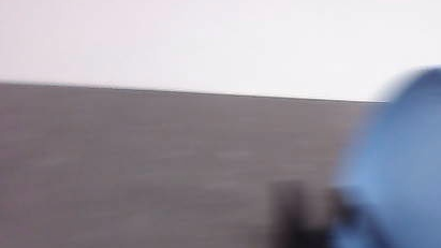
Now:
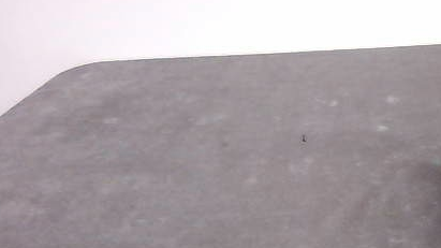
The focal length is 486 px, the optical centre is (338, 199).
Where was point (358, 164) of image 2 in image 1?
[192, 222]
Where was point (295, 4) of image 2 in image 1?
[149, 44]
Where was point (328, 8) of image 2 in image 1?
[183, 51]
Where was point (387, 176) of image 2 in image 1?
[217, 236]
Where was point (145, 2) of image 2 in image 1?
out of view
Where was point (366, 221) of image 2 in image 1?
out of view
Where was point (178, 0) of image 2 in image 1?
[23, 26]
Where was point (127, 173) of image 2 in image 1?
out of view
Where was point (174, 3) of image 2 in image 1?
[18, 29]
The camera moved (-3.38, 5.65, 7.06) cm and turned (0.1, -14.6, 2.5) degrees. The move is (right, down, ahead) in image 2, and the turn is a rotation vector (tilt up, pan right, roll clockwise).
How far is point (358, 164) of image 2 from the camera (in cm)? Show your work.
Match in image 1: (192, 222)
Lens distortion: small
Without the rotation = (192, 222) rotated by (-0.1, 14.6, -2.5) degrees = (321, 225)
Parallax in y = 225 - 164 = 61 px
Pixels from centre = 225 - 199 = 26 px
Depth = (focal length * move down - pixels from centre * move ahead) / parallax = (486 * 5.65 - 26 * 7.06) / 61 = (2745.9 - 183.56) / 61 = 2562.34 / 61 = 42.0 cm
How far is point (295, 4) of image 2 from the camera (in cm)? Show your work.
Match in image 1: (149, 44)
Lens distortion: small
Without the rotation = (149, 44) rotated by (-0.1, 14.6, -2.5) degrees = (275, 60)
Parallax in y = 60 - 4 = 56 px
Pixels from centre = 60 - 199 = -139 px
Depth = (focal length * move down - pixels from centre * move ahead) / parallax = (486 * 5.65 - (-139) * 7.06) / 56 = (2745.9 - (-981.34)) / 56 = 3727.24 / 56 = 66.6 cm
